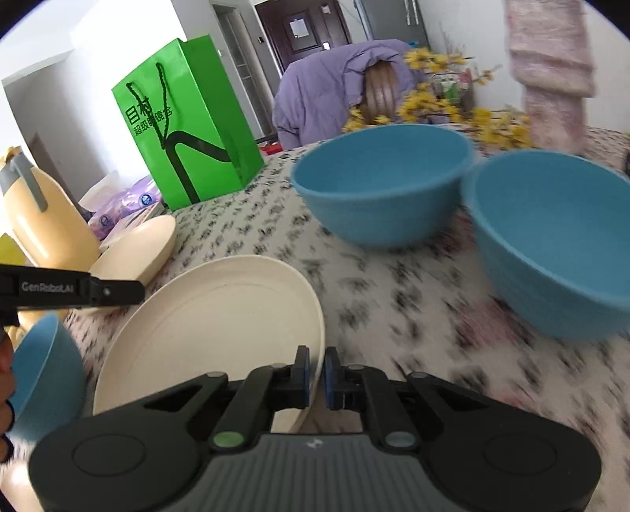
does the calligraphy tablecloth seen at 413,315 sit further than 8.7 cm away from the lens Yep
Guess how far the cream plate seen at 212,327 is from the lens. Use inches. 7.9 in
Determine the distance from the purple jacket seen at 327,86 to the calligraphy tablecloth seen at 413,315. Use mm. 982 mm
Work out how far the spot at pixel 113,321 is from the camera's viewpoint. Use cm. 30.1 cm
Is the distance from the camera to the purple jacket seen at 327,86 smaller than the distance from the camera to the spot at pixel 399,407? Nope
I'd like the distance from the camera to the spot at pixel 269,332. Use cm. 18.3 cm
